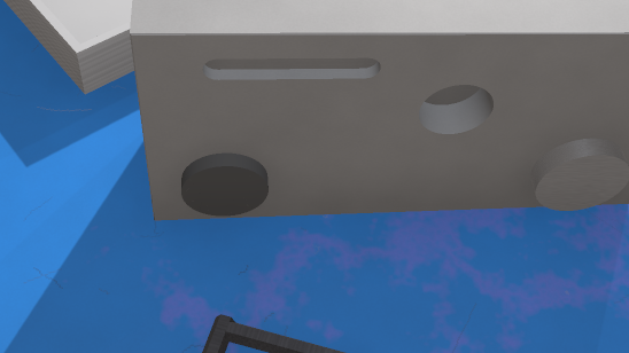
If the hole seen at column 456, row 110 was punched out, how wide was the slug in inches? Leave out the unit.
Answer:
1
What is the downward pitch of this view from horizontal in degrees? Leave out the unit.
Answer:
54
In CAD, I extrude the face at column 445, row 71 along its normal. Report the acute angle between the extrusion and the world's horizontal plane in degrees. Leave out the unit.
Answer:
0
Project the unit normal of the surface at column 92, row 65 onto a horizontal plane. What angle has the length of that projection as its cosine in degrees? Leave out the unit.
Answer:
0
